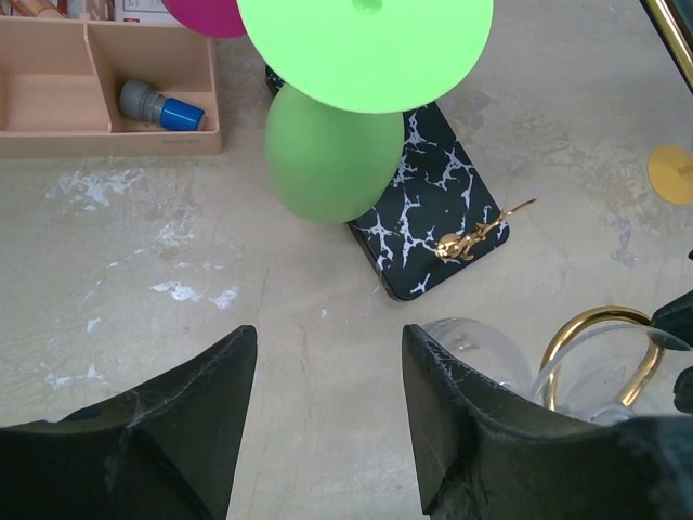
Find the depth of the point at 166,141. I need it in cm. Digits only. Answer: 35.0
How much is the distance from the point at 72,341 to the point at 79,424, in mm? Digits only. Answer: 328
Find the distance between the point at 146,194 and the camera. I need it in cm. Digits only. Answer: 36.7
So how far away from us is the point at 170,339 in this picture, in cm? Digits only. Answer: 35.2
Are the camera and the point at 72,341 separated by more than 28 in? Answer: nope
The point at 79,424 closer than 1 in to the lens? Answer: nope
